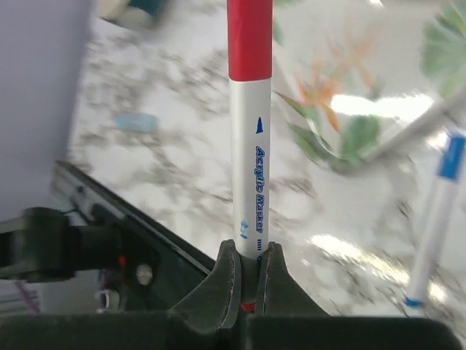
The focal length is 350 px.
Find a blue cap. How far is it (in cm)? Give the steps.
Pixel: (452, 158)
Endpoints: (447, 177), (459, 133)
Size in pixels = √((459 − 447)² + (177 − 133)²) = 46 px
Actual size ≈ 3.0 cm
Depth = focal length × actual size / size in pixels = 350 × 3.0 / 46 = 22.8 cm
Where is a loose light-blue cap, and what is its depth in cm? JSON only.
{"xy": [136, 122], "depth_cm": 49.9}
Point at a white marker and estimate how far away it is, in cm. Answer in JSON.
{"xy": [252, 169], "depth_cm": 11.3}
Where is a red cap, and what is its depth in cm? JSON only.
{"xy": [249, 35], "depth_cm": 9.3}
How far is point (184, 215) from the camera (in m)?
0.422
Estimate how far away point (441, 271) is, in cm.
23.9
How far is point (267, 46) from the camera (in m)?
0.097
